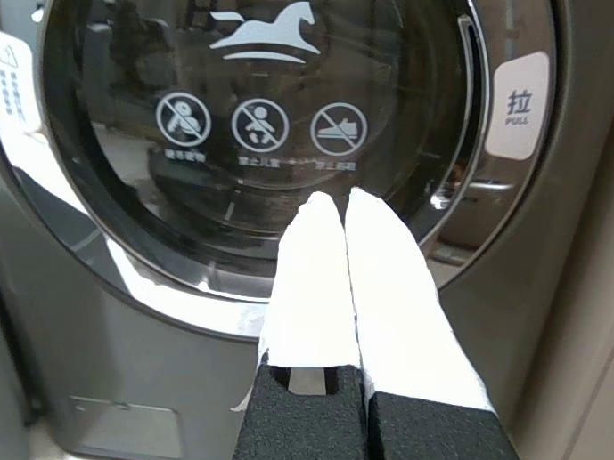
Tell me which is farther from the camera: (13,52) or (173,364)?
(173,364)

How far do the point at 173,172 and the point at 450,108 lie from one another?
0.281 metres

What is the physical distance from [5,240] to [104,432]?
0.335 m

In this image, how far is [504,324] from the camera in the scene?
2.229ft

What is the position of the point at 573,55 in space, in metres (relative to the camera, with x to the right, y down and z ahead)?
(0.233, -0.153, 0.512)

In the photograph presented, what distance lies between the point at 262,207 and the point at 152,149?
125 mm

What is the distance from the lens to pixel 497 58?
51.1 cm

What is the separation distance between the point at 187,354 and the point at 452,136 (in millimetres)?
414

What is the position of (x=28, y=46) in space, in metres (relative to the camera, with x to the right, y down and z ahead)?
(-0.257, -0.168, 0.522)

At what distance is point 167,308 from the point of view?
667 millimetres

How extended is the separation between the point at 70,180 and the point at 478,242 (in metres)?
0.427

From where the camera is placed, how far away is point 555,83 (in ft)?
1.714

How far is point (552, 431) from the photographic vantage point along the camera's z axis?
0.766 meters

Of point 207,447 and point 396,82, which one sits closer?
point 396,82

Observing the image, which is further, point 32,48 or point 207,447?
point 207,447

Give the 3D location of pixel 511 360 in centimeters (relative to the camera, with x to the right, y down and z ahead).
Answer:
(25.3, 16.3, 71.7)

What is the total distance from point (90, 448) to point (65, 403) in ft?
0.325

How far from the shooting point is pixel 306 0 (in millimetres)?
504

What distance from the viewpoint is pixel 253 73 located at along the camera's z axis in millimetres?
535

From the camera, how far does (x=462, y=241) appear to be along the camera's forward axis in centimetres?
60.8

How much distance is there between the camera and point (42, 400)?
81.3 cm
